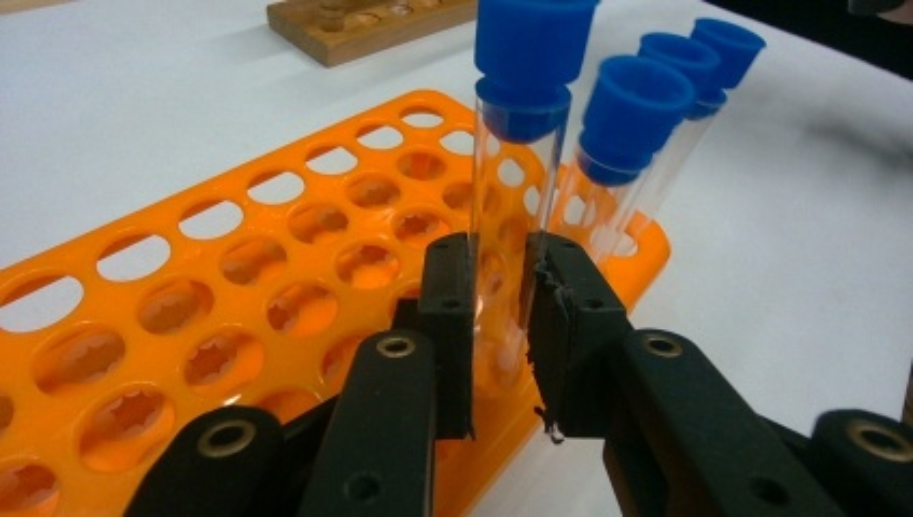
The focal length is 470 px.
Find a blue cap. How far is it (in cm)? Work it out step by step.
Position in the image: (642, 100)
Opposite edges: (615, 183), (654, 60)
Size in the image = √((654 − 615)² + (183 − 60)²) = 129 px
Actual size ≈ 2.1 cm
Depth = focal length × actual size ÷ size in the image = 470 × 2.1 ÷ 129 = 7.7 cm
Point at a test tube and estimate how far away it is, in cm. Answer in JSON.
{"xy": [530, 31], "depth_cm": 5.8}
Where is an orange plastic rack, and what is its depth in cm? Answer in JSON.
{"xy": [207, 306], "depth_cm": 12.4}
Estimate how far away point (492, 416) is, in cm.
9.7
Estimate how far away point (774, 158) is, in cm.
29.3
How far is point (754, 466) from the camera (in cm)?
5.0
